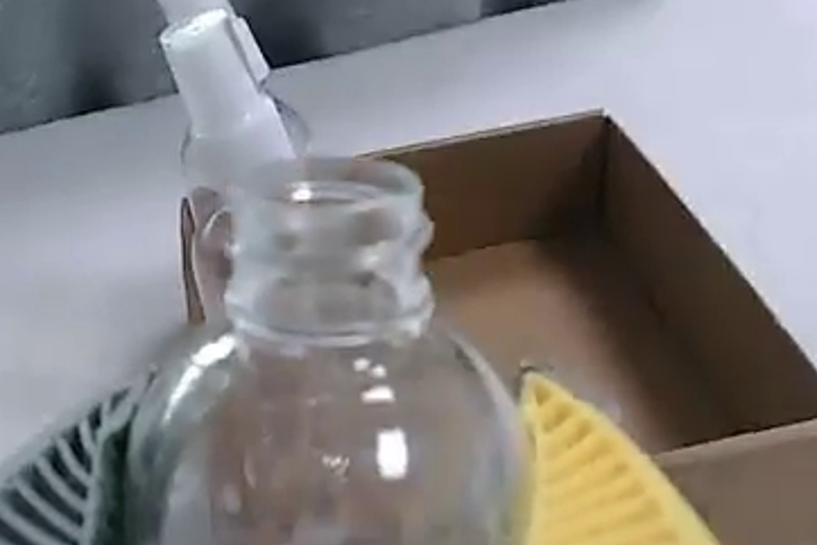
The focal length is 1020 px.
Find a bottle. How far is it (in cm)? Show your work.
Location: (324, 455)
Edges: (130, 444), (521, 444)
Size in the image = 521 − 130 = 391 px
True size ≈ 4.1 cm
Distance from the camera = focal length × true size ÷ size in the image = 1020 × 4.1 ÷ 391 = 10.7 cm
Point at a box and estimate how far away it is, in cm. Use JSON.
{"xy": [571, 263], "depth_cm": 37.1}
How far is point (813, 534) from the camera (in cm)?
25.6
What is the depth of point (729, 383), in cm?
30.4
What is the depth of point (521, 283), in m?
0.368
